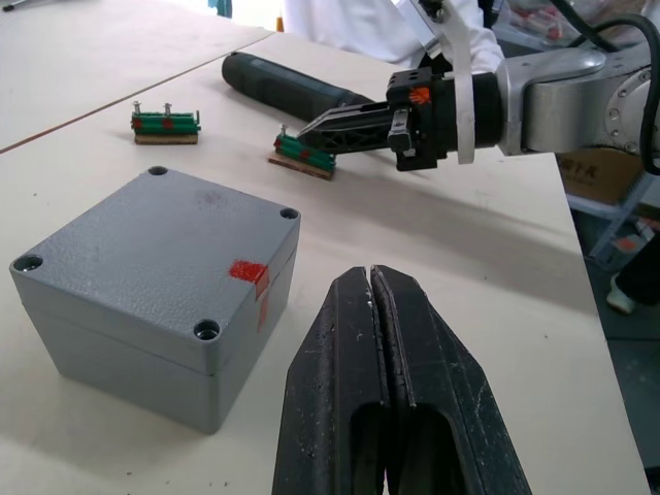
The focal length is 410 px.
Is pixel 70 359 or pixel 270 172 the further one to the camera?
pixel 270 172

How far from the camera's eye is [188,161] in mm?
290

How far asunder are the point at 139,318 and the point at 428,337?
0.09m

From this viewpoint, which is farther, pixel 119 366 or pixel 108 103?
pixel 108 103

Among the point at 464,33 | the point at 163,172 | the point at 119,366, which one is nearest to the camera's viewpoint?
the point at 119,366

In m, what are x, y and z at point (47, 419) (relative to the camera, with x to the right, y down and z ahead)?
(-0.103, 0.063, 0.146)

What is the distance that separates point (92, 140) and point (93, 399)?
0.672ft

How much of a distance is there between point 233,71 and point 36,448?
13.40 inches

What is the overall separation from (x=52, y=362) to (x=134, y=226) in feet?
0.22

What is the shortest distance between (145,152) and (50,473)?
21.4cm

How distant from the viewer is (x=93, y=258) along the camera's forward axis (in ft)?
0.44

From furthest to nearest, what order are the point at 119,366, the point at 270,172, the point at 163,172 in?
1. the point at 270,172
2. the point at 163,172
3. the point at 119,366

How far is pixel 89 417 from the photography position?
0.15m

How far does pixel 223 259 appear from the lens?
0.473 feet

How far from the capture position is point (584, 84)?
234mm

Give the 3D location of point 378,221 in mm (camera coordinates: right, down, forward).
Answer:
(33, -17, 277)

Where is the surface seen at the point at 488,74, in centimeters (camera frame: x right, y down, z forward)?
(10.2, -11.1, 26.2)

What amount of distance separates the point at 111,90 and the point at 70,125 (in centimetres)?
7.3

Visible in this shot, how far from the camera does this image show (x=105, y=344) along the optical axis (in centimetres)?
13.3

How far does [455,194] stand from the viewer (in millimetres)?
327

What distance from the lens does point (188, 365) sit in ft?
0.41

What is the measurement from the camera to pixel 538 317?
0.774 ft
